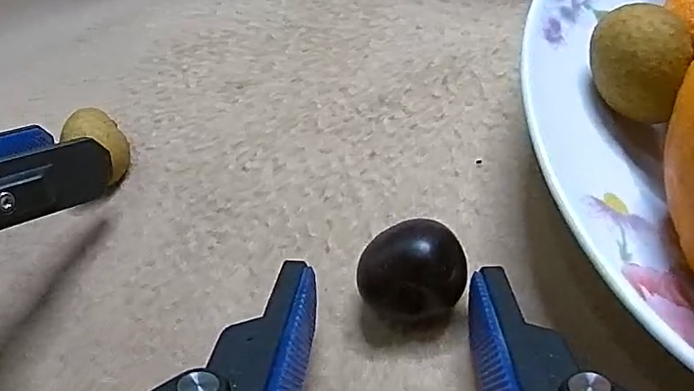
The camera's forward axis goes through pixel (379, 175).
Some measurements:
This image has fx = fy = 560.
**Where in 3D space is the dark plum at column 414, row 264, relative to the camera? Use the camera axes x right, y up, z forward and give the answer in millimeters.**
(6, -27, 117)

